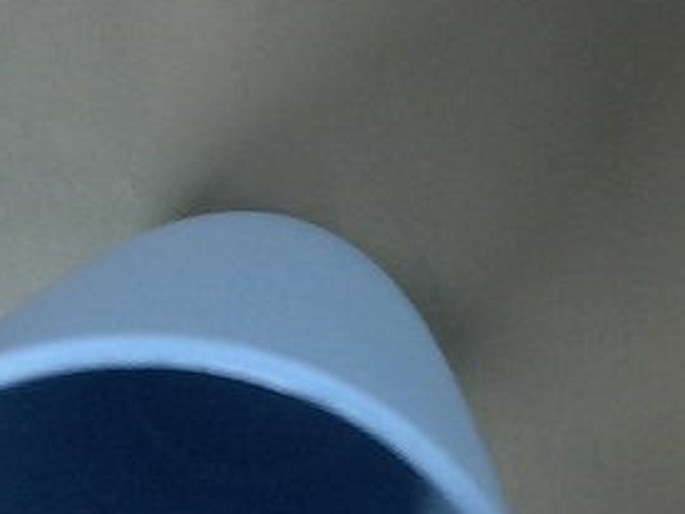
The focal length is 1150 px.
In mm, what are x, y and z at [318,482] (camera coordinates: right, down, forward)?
(-4, 41, 214)

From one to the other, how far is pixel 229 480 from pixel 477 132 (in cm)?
7.7

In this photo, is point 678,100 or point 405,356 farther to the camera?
point 678,100

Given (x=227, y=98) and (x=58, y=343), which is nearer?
(x=58, y=343)

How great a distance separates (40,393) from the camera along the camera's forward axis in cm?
19.5

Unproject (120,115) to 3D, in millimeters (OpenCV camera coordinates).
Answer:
(-38, -25, 204)

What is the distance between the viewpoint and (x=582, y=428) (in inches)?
8.51

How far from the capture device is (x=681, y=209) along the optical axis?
205 mm

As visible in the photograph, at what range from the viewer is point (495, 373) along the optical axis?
0.214 metres

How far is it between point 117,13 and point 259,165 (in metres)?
0.035

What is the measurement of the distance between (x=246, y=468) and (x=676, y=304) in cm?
8.4

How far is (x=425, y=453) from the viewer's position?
4.87 inches

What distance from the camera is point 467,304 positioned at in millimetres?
211

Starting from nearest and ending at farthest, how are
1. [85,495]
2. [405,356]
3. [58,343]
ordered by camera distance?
[58,343]
[405,356]
[85,495]

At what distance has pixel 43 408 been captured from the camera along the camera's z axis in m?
0.194

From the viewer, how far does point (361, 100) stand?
202 mm

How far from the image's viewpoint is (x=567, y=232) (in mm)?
206

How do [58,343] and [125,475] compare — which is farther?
[125,475]

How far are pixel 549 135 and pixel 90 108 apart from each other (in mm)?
80

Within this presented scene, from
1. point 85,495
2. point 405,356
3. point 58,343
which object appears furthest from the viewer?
point 85,495

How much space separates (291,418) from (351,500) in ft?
0.059

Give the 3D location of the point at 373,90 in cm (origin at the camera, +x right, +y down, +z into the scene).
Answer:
(0.5, -2.9, 20.1)
